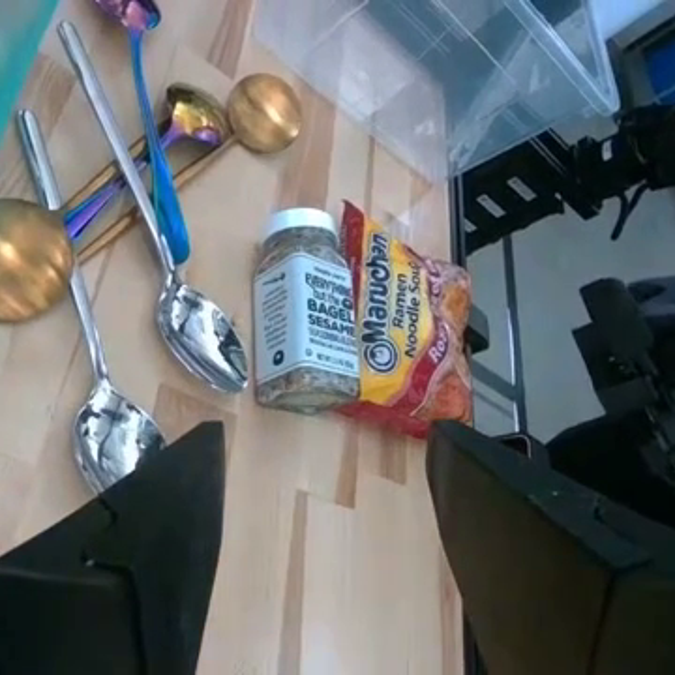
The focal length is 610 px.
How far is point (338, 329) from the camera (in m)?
0.32
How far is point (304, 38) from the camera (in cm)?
43.6
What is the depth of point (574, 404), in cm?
265.6
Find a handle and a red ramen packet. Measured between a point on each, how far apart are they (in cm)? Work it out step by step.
Handle: at (72, 40), depth ~ 31.0 cm
Red ramen packet: at (409, 287), depth ~ 38.0 cm
Difference across the image ~ 22.3 cm
Depth difference = 38.0 - 31.0 = 7.0 cm
Distance = sqrt(difference across the image**2 + depth difference**2) = sqrt(22.3**2 + 7.0**2) = 23.4 cm
